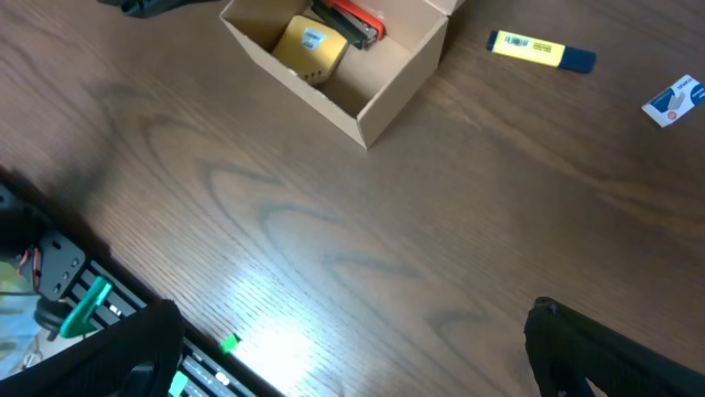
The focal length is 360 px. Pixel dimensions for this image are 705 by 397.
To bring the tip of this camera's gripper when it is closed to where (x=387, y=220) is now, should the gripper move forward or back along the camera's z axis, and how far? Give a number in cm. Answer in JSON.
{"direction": "forward", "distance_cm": 32.0}

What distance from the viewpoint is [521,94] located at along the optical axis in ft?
1.358

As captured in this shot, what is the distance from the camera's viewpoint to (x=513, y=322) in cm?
38.0

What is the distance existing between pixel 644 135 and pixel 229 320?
51.5cm

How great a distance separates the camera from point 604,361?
0.066 meters

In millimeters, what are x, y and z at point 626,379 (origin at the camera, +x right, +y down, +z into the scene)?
(48, 32, 61)

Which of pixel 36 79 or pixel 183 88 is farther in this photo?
pixel 36 79

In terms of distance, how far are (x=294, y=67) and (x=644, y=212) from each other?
0.425 metres

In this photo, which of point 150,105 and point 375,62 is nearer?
point 375,62

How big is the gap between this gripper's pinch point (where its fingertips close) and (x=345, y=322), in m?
0.328

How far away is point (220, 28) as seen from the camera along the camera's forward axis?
1.580 feet

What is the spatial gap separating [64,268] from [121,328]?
1.514 feet

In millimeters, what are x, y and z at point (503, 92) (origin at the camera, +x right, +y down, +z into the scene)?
(181, -123, 417)

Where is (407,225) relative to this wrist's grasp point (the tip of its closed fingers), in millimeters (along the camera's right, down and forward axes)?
(66, -2, 316)

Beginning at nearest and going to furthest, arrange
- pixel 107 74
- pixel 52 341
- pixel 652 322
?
pixel 652 322 → pixel 52 341 → pixel 107 74

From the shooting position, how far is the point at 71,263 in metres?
0.427

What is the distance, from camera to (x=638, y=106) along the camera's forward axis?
0.394 metres

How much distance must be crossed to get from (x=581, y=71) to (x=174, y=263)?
52.9cm

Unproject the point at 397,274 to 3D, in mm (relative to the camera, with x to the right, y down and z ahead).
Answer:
(54, 87, 404)

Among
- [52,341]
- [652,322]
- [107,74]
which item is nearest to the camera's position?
[652,322]

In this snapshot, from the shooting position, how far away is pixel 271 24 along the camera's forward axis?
0.431 metres

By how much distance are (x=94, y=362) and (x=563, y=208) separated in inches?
16.94

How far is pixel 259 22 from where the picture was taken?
412 mm

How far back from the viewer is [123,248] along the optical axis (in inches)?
17.95

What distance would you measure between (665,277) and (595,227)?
3.20 inches

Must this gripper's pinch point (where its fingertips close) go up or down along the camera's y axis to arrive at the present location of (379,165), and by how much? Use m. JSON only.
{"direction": "up", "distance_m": 0.071}
